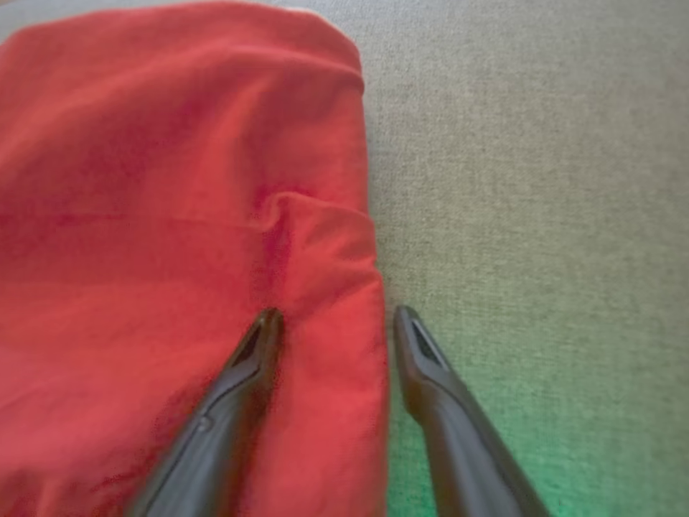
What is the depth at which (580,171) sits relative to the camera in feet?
0.413

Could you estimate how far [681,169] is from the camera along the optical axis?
0.121 m

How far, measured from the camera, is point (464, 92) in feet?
0.499

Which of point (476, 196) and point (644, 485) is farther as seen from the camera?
point (476, 196)

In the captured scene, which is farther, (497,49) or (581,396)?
(497,49)

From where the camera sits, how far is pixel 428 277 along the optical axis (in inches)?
4.57

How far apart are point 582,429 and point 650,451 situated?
17 mm

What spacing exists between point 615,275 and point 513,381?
1.80 inches

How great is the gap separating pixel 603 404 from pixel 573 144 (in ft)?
0.293

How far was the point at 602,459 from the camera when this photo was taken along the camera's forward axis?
3.45 inches

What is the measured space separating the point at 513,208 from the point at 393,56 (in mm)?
96

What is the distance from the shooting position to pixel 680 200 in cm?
11.6

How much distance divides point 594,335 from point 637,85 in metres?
0.106

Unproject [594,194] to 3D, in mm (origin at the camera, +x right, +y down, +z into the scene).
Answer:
(83, -21, 121)

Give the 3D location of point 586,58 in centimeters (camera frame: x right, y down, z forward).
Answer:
(9.9, -8.2, 15.3)

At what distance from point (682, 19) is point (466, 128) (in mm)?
116

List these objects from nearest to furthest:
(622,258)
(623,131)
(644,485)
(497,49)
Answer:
(644,485) → (622,258) → (623,131) → (497,49)

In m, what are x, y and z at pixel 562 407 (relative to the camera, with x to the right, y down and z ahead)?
(0.059, 0.040, 0.094)

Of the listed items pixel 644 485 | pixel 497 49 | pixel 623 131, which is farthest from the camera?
pixel 497 49

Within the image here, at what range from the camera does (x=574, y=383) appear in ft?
0.316

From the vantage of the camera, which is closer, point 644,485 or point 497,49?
point 644,485

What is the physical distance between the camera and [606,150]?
0.128 metres

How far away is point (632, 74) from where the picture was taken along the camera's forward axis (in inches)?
5.69
